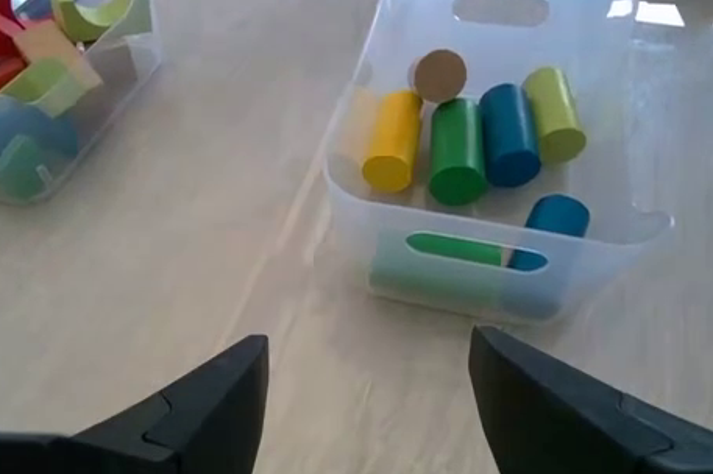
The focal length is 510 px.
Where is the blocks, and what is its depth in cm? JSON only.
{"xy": [465, 137], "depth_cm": 28.4}
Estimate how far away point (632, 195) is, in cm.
29.0
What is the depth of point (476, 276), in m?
0.228
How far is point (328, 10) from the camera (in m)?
0.427
